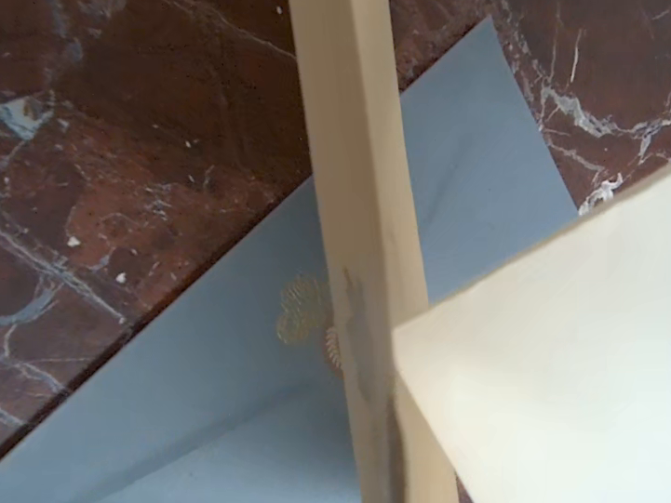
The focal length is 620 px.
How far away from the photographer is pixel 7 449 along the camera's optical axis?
179mm

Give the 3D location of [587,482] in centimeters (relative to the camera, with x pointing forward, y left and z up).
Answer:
(12.4, -5.2, -4.4)

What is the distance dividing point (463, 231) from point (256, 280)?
8.3 cm

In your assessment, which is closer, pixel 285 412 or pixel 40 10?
pixel 40 10

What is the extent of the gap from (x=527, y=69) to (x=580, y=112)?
0.034 m

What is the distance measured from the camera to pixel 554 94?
24.9cm

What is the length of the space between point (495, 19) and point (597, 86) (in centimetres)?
6.1

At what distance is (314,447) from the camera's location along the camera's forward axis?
0.218m

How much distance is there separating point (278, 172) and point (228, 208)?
1.9cm

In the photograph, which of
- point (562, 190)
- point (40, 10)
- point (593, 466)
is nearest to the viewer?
point (593, 466)

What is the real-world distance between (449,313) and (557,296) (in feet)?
0.071

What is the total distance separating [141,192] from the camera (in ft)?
0.607

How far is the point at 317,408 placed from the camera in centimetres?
21.6

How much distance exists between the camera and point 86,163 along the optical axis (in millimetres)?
178

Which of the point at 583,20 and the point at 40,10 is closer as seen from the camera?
the point at 40,10

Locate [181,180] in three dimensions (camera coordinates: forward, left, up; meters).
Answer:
(0.189, 0.044, 0.020)

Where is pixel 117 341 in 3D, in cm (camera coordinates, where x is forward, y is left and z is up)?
(18.8, 6.2, -2.4)

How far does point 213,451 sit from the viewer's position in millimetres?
202

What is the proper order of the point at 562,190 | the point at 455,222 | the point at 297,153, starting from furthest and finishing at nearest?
the point at 562,190 > the point at 455,222 > the point at 297,153

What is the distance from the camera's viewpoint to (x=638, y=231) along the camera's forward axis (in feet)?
0.361

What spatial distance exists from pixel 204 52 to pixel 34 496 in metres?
0.126

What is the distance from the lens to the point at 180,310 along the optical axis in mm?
192
